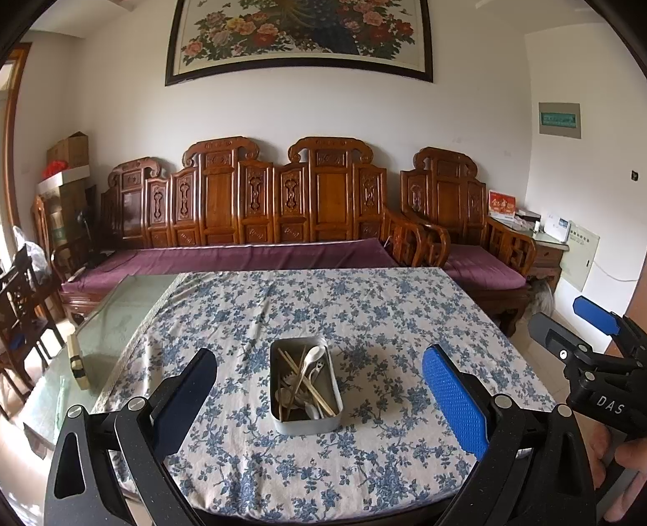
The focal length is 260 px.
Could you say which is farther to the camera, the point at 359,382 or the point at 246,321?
the point at 246,321

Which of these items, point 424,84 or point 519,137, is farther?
point 519,137

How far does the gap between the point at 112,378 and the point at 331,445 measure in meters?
0.527

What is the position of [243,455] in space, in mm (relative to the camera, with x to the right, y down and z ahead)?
(-133, 318, 322)

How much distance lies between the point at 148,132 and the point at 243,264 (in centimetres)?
125.4

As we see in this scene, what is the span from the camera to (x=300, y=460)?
32.6 centimetres

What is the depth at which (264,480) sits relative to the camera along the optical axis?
284mm

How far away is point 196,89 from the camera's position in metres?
1.256

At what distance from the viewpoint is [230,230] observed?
1.527m

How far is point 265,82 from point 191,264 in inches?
47.44

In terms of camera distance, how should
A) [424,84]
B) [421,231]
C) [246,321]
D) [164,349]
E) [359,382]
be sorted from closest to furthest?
[359,382] < [164,349] < [246,321] < [421,231] < [424,84]

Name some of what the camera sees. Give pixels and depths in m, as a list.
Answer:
- counter (362, 310): 0.729 m

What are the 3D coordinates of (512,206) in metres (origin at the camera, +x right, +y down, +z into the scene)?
(1.471, -0.462, 1.568)

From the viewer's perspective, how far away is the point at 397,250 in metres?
1.329

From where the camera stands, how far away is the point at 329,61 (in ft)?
4.115

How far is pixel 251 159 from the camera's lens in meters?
1.451

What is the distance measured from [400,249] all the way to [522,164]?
1.517m

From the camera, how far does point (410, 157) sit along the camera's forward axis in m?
1.544
